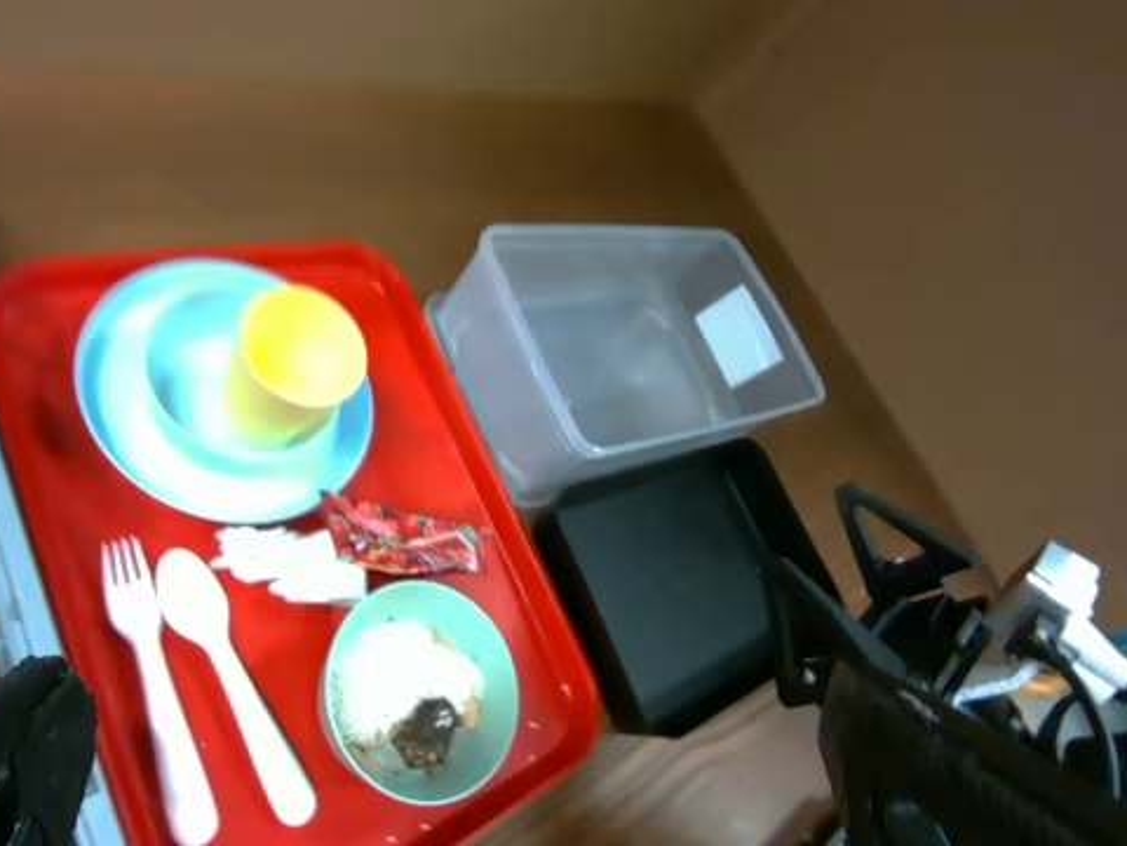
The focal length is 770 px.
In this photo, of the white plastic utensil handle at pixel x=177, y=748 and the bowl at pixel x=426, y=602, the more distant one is the bowl.
